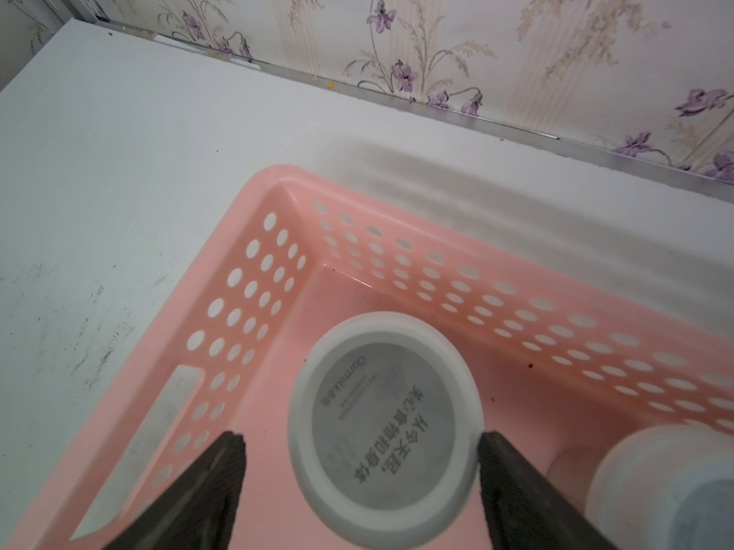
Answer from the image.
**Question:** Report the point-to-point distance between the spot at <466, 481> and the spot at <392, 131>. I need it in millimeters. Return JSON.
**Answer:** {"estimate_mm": 231}

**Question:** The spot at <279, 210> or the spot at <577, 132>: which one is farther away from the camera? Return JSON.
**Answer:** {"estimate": "spot at <577, 132>"}

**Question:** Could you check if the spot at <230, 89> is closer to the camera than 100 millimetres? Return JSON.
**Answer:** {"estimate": false}

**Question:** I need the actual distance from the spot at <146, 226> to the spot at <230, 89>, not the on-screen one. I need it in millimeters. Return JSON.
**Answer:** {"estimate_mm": 144}

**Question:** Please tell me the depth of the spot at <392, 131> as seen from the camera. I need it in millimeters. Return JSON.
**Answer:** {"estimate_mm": 254}

